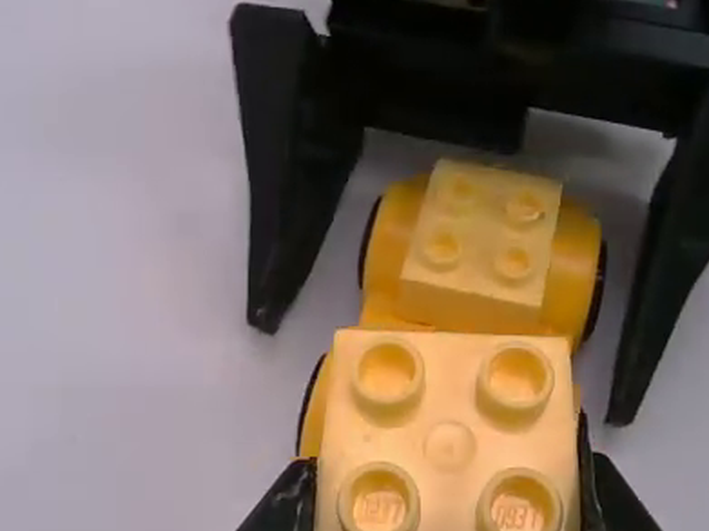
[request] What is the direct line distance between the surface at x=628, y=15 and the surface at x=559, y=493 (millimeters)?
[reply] 112 mm
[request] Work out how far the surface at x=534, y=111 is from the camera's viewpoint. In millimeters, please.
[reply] 234 mm
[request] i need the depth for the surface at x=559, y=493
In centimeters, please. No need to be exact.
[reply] 8 cm
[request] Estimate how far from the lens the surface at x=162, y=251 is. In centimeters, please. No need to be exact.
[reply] 21 cm
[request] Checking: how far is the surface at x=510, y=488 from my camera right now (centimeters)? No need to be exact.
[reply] 8 cm
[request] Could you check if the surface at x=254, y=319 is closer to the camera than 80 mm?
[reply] Nope
